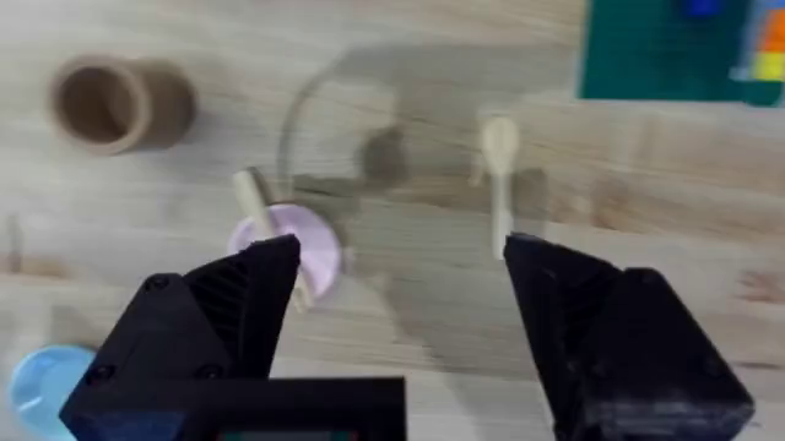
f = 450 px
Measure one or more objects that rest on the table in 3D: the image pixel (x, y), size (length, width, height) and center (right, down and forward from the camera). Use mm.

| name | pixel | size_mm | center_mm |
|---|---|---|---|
| brown cup | [104, 105] | [61, 54, 57] | [-167, -73, 288] |

